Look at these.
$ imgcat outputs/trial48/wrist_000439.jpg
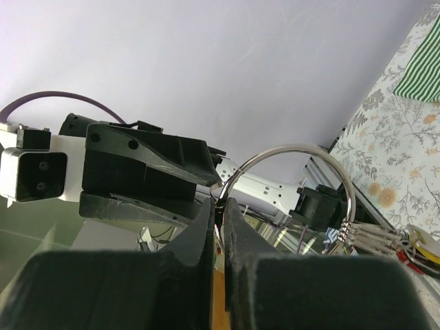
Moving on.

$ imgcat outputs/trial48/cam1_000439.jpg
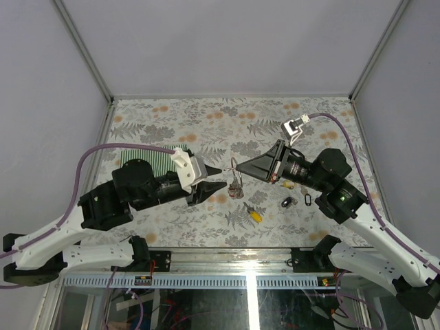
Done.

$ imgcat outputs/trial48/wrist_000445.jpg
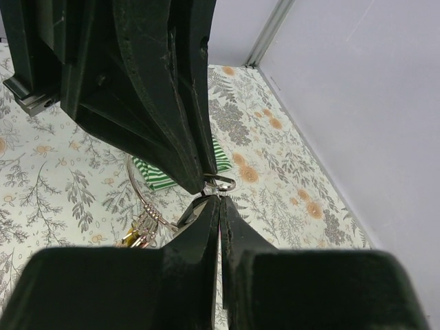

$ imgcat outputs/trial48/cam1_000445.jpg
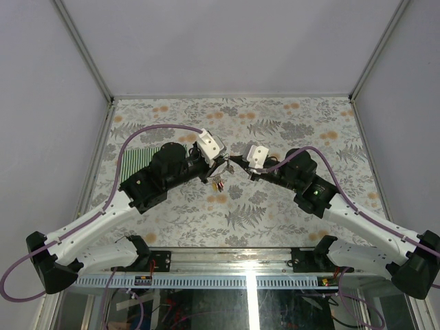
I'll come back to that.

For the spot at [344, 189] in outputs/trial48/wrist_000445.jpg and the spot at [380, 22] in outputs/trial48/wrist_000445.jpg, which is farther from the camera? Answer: The spot at [344, 189] in outputs/trial48/wrist_000445.jpg
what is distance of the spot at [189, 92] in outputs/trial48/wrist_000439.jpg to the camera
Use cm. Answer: 72.9 centimetres
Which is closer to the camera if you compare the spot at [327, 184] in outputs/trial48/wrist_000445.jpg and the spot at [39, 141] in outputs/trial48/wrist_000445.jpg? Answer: The spot at [39, 141] in outputs/trial48/wrist_000445.jpg
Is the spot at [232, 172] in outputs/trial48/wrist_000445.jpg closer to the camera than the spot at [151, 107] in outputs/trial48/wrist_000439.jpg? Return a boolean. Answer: True
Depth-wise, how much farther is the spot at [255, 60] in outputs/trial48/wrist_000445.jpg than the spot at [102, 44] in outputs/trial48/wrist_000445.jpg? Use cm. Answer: 80.5 centimetres
